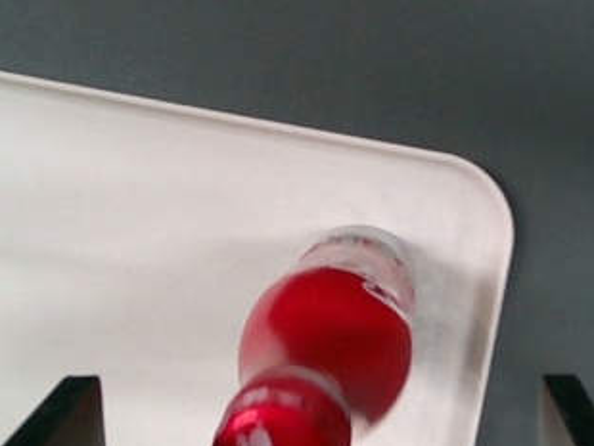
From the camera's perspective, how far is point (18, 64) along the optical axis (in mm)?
357

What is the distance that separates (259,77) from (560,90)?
13.9 cm

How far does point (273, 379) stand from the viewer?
188 millimetres

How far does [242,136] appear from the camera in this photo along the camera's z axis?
13.61 inches

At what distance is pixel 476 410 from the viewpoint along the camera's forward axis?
0.342m

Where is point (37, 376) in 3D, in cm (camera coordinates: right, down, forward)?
(-12.2, 7.1, 36.9)

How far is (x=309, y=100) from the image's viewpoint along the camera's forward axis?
0.339m

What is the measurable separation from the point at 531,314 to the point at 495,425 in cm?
5.3

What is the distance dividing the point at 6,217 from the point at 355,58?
182 millimetres

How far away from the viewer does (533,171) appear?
12.93 inches

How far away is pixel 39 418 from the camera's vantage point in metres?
0.130

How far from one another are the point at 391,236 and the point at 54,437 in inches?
9.06

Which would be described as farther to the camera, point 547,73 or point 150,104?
point 150,104

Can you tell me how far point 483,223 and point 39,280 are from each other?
0.210 m

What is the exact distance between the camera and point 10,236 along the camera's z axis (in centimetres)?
36.5

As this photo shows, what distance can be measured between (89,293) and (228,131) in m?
0.101

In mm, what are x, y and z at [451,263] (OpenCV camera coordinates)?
(71, 18, 338)

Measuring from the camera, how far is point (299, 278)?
249 mm

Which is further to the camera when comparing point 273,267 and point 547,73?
point 273,267

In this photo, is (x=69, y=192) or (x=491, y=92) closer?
(x=491, y=92)

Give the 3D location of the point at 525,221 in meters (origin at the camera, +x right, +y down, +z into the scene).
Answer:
(0.104, -0.001, 0.331)
